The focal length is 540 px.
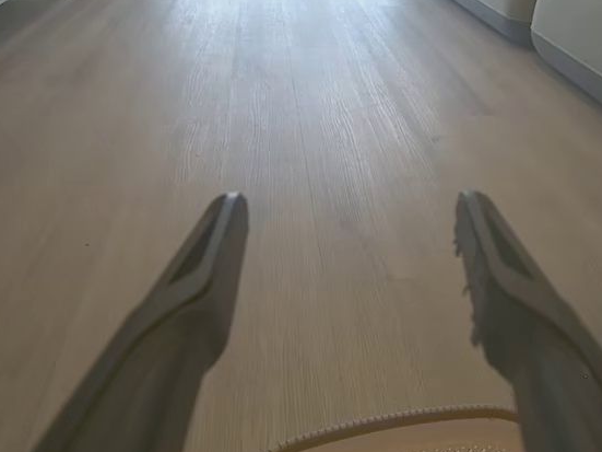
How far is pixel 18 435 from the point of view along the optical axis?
68.2 cm

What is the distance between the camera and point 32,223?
1001mm

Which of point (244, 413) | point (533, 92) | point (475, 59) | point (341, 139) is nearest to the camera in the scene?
point (244, 413)

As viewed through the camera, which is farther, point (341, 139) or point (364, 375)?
point (341, 139)

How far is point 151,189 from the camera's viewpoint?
1081mm

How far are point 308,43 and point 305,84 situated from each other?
0.40m

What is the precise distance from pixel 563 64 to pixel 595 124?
0.871 feet

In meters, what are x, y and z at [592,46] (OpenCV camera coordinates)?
(0.763, -0.464, 1.281)

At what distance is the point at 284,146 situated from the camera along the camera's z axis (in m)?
1.21

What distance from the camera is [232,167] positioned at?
1135mm

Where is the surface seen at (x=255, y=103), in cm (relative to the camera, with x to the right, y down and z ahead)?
(-12.0, -31.8, 139.0)

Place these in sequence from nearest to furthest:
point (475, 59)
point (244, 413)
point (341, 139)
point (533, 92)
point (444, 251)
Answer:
1. point (244, 413)
2. point (444, 251)
3. point (341, 139)
4. point (533, 92)
5. point (475, 59)

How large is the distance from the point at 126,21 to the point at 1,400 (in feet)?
5.41

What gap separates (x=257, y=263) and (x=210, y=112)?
597 mm

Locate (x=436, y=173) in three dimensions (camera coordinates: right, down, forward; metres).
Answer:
(0.284, -0.109, 1.107)

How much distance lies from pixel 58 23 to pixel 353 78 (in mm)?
1181

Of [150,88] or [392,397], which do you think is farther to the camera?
[150,88]

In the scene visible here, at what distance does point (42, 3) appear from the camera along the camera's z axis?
2217 millimetres

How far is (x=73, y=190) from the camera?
3.551 ft

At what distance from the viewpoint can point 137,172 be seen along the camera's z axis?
1129mm

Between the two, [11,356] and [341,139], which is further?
[341,139]

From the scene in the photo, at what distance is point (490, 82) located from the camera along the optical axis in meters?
1.50

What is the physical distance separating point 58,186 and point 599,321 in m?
0.99
